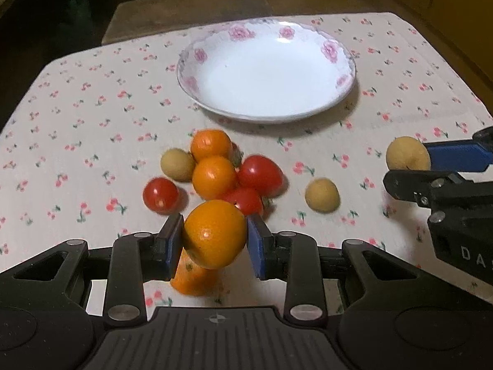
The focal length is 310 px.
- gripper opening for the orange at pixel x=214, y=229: 1.3 inches.
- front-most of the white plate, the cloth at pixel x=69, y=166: The cloth.
